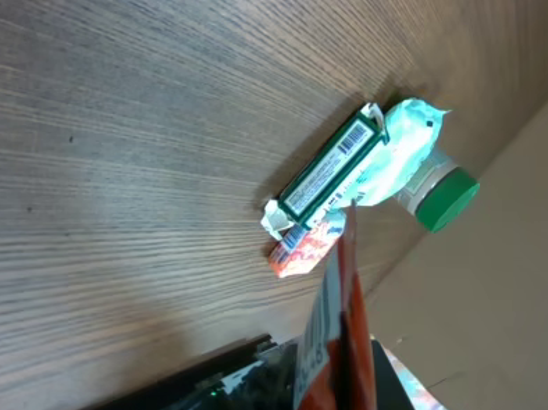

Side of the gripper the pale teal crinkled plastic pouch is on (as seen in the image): right
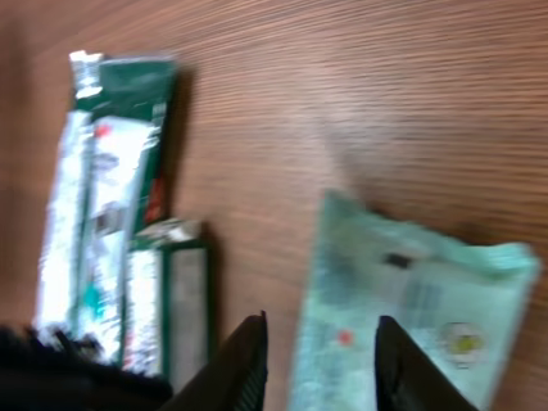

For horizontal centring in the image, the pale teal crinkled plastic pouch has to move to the left.
